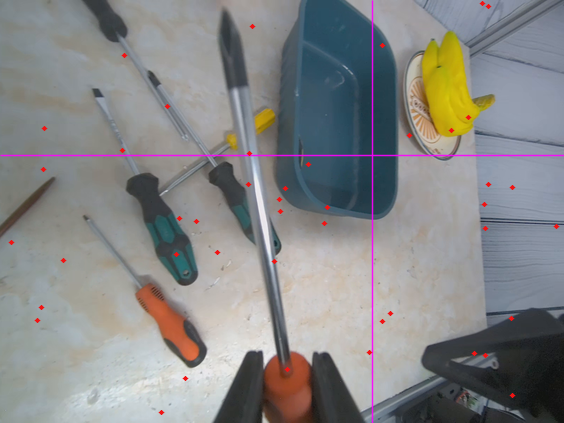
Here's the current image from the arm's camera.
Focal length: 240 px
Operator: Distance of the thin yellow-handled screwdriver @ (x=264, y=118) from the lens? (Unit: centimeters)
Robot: 28.1 cm
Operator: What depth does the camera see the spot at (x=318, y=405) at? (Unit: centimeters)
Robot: 5.9 cm
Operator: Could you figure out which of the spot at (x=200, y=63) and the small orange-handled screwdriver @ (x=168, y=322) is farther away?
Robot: The spot at (x=200, y=63)
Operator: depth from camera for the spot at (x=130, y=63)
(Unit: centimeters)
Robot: 23.1 cm
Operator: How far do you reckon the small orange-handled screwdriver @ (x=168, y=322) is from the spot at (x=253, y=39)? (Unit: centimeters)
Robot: 31.5 cm
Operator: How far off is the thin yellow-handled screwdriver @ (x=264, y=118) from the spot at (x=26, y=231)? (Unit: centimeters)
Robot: 23.3 cm
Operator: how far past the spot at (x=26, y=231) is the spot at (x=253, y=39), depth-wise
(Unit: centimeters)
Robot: 12.5 cm
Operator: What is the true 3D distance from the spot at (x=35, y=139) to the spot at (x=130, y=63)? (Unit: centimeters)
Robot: 10.2 cm
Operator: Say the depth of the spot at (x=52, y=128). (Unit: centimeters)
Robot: 19.4 cm
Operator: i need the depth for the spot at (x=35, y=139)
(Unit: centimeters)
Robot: 18.9 cm
